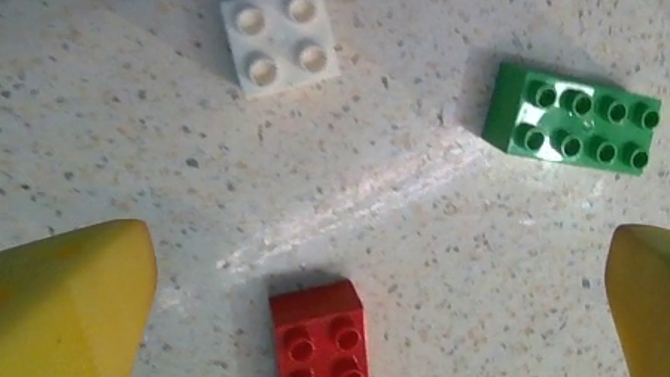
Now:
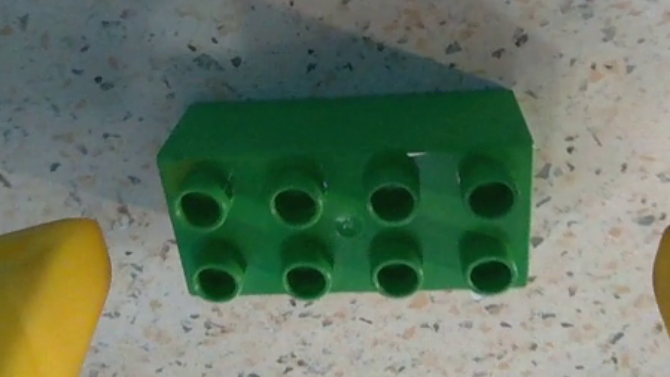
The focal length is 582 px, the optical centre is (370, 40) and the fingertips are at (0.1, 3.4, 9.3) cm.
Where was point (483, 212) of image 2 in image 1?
[646, 125]
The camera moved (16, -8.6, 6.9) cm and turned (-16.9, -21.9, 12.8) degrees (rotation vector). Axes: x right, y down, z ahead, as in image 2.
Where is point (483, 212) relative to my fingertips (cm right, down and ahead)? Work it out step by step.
In image 1: (646, 125)
Lens distortion: small
Without the rotation = (646, 125) rotated by (16.9, 21.9, -12.8) degrees = (1005, -168)
Disparity in x = 1005 - 483 = 522 px
Pixels from centre = 1005 - 370 = 635 px
Depth = (focal length * move right - pixels from centre * move ahead) / disparity = (582 * 16 - 635 * 6.9) / 522 = (9312 - 4381.5) / 522 = 4930.5 / 522 = 9.4 cm
Right of the camera = (x - centre x) * depth / focal length = (483 - 370) * 9.4 / 582 = 1.8 cm
Down from the camera = (y - centre y) * depth / focal length = (212 - 40) * 9.4 / 582 = 2.8 cm
From the fingertips = (right, down, depth) - fingertips = (1.8, 2.8, 9.4) - (0.1, 3.4, 9.3) = (1.7, -0.6, 0.1) cm
Would closing now pinch that exact spot? yes
